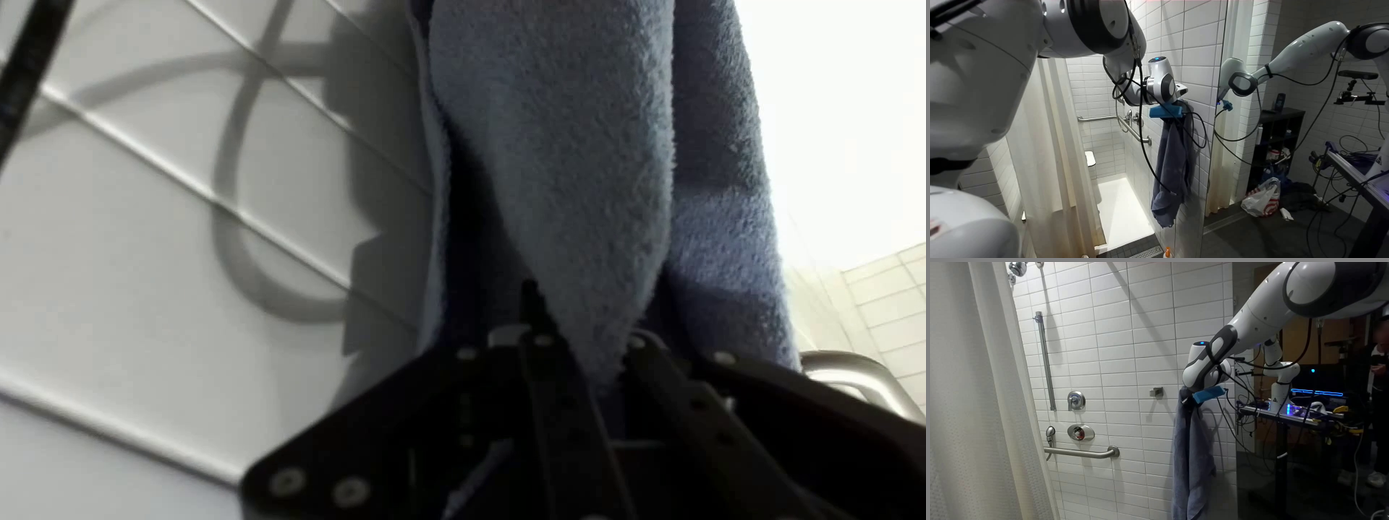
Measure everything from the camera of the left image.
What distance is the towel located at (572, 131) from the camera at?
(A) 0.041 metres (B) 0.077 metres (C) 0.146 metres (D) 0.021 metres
C
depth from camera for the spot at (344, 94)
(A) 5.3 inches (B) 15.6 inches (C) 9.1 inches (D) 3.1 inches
C
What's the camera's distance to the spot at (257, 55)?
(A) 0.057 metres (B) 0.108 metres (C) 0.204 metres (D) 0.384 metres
C
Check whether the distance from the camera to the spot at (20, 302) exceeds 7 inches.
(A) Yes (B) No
B
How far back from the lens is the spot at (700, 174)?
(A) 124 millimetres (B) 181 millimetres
B
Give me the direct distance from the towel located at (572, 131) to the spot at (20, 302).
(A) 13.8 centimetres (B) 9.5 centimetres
A
